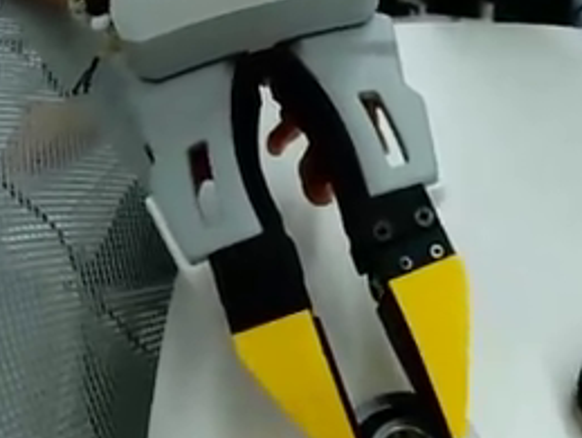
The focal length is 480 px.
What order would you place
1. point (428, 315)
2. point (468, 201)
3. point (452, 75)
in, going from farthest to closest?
point (452, 75) > point (468, 201) > point (428, 315)

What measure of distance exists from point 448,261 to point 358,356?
0.062 metres

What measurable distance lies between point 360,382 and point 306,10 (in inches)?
4.69

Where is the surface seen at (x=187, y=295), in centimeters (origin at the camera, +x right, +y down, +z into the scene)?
(-4.7, 3.2, 20.6)

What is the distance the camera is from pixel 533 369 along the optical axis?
144mm

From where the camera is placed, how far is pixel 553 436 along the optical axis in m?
0.122

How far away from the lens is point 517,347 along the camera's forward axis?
0.153m

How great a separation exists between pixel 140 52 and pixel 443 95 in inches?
10.78

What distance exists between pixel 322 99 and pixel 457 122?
0.636 ft

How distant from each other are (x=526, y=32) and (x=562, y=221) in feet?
1.263

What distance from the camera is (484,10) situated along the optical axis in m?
3.036

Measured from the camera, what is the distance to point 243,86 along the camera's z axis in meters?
0.142

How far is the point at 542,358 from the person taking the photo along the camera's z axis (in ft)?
0.480

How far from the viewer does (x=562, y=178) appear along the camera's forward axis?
23.3cm

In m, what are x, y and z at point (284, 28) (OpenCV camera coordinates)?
(-0.004, -0.052, 0.124)

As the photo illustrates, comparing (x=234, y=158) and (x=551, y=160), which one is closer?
(x=234, y=158)

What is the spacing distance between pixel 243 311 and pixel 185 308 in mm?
89

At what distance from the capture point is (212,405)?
159 mm

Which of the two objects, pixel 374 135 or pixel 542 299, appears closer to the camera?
pixel 374 135

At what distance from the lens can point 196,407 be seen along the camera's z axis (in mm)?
159

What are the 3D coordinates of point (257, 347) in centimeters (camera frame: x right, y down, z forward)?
(-0.9, 3.2, 11.7)

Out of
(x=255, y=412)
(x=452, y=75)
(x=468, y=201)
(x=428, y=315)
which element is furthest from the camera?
(x=452, y=75)

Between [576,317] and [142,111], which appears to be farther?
[576,317]
